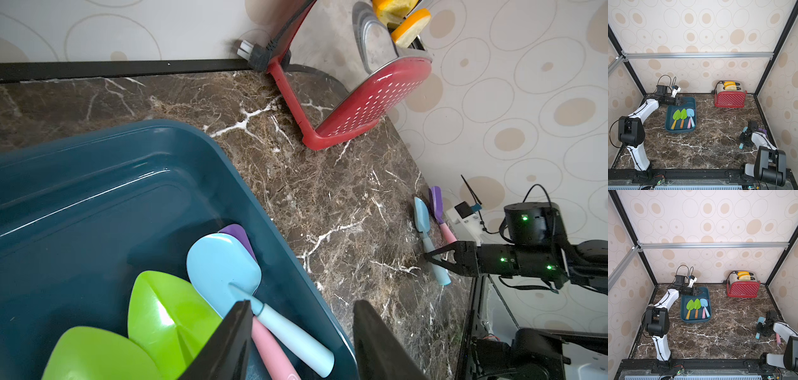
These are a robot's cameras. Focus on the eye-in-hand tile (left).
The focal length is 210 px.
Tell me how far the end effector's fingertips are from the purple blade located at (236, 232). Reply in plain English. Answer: Distance is 17.7 cm.
